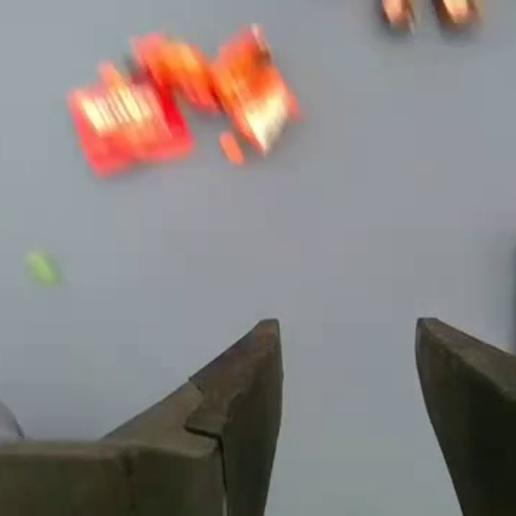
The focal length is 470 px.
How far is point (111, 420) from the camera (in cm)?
30.0
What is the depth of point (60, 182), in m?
0.364
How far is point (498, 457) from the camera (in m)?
0.068
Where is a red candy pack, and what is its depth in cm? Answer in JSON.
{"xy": [132, 128], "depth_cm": 38.4}
